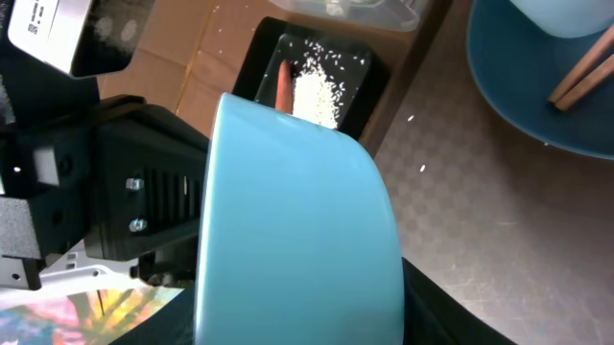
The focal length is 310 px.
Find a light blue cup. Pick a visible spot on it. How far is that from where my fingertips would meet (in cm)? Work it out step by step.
Where the fingertips would meet: pixel (303, 285), depth ~ 9.5 cm
Light blue cup: pixel (299, 286), depth ~ 6.3 cm
Forward = object depth - fingertip depth = 6.3 - 9.5 = -3.2 cm
Right of the fingertips ~ -0.1 cm
Down from the fingertips ~ -1.1 cm
Total distance = sqrt(forward**2 + right**2 + down**2) = sqrt((-3.2)**2 + (-0.1)**2 + (-1.1)**2) = 3.4 cm
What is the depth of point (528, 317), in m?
0.218
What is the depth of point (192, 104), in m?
0.773
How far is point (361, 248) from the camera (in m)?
0.071
